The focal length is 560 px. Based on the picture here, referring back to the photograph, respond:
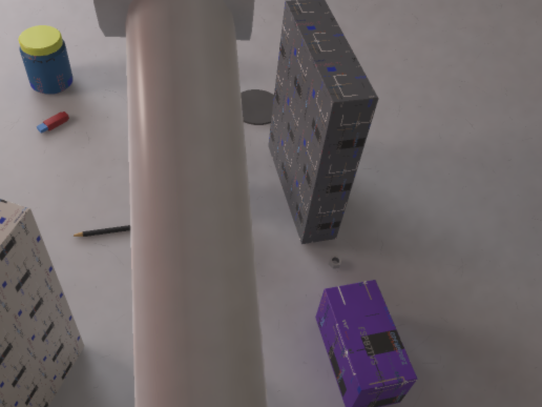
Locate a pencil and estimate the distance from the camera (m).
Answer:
(103, 231), 0.796 m

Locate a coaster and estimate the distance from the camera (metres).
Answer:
(256,106), 0.993 metres

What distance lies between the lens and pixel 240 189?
294mm

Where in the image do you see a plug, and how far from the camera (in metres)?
[53,122], 0.915 metres

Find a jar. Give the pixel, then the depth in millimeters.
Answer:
(45, 59), 914 millimeters

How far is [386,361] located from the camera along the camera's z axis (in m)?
0.638

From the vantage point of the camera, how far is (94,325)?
0.714m

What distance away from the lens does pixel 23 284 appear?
508 mm

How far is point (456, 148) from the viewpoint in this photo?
974mm

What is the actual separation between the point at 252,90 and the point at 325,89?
0.406 metres

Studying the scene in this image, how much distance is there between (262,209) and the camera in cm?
85.4

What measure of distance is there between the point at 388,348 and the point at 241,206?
420mm

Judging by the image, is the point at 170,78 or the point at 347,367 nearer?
the point at 170,78

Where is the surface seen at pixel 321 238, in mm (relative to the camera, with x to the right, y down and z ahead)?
(74, 50, 820)

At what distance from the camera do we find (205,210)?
10.84 inches

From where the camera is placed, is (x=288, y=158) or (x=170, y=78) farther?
(x=288, y=158)

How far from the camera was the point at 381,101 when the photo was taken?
103.6 cm

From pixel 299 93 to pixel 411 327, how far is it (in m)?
0.340

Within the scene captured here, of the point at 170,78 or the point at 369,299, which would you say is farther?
the point at 369,299

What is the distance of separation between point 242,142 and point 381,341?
1.379ft

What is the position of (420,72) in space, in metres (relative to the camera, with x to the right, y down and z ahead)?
(0.289, -0.254, 1.101)
